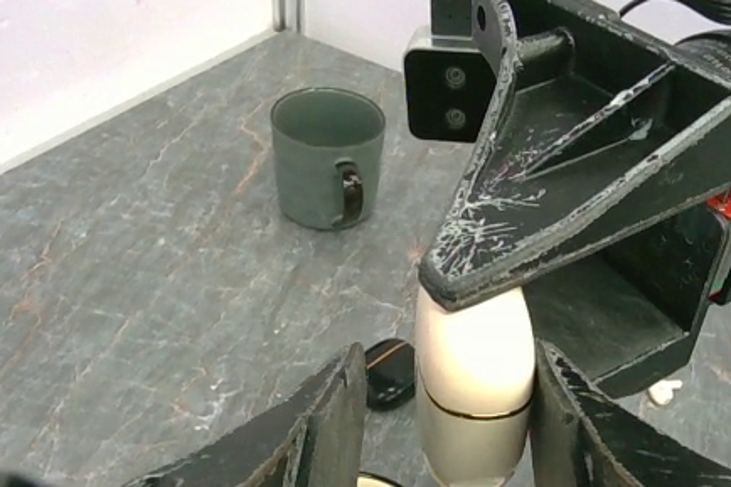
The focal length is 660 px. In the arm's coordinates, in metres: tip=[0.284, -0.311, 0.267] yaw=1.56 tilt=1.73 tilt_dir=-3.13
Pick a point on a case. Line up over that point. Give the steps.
Case: at (477, 385)
Spot straight below the gripper: (446, 359)
Offset right in the image ~ 0.004 m
Offset up in the image ~ -0.021 m
Image right, in the arm's axes = (cos(yaw), sin(yaw)) = (cos(1.56), sin(1.56)) = (0.011, 1.000)
Image up, in the arm's axes = (-sin(yaw), cos(yaw)) = (-1.000, 0.011)
Move = offset right * image right + offset up * image up = 0.004 * (0.011, 1.000) + (-0.021) * (-1.000, 0.011) = (0.021, 0.004) m
New position = tip + move = (0.284, -0.311) + (0.021, 0.004) = (0.305, -0.307) m
Length of the move = sqrt(0.021**2 + 0.004**2) = 0.021 m
Already lined up (within 0.02 m)? 0.021 >= 0.02, so no
